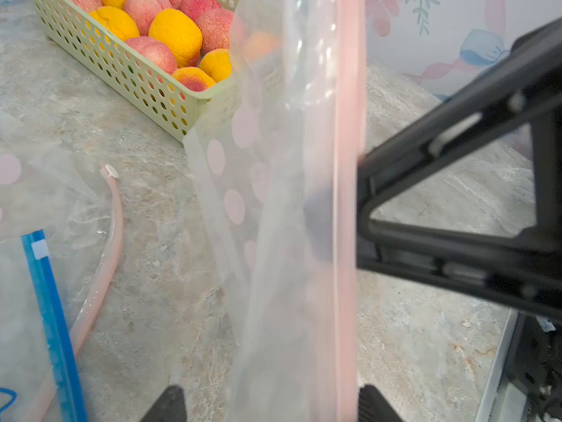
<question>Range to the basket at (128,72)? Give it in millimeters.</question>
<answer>The basket at (128,72) has a depth from the camera of 344 mm.</answer>
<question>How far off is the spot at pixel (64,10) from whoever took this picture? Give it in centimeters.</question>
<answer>The spot at pixel (64,10) sits 34.7 cm from the camera.</answer>
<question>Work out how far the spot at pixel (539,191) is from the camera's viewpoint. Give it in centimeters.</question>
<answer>Looking through the camera, the spot at pixel (539,191) is about 8.5 cm away.</answer>
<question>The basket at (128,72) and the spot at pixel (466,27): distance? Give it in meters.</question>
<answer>Between the basket at (128,72) and the spot at pixel (466,27), the distance is 0.509 m.</answer>
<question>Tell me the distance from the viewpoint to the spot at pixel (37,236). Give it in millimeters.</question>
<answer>The spot at pixel (37,236) sits 271 mm from the camera.</answer>
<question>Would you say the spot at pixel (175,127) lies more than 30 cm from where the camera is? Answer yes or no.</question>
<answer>Yes.</answer>
